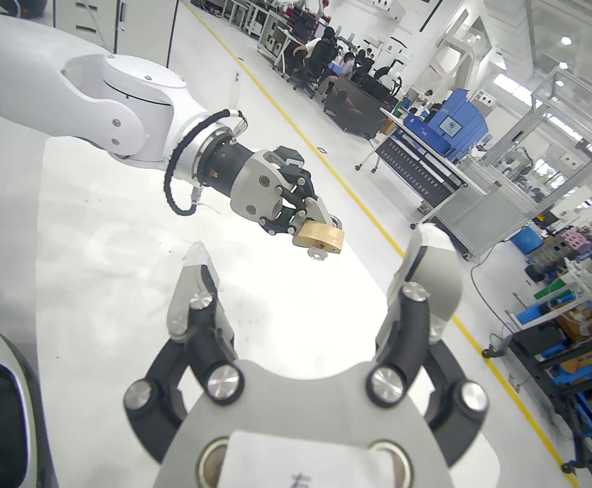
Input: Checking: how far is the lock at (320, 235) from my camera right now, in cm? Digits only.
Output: 24
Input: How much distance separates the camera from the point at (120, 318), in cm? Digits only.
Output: 29
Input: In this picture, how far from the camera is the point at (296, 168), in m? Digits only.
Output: 0.24
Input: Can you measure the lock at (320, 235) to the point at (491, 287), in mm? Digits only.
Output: 3250
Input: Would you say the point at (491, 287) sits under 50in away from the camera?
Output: no
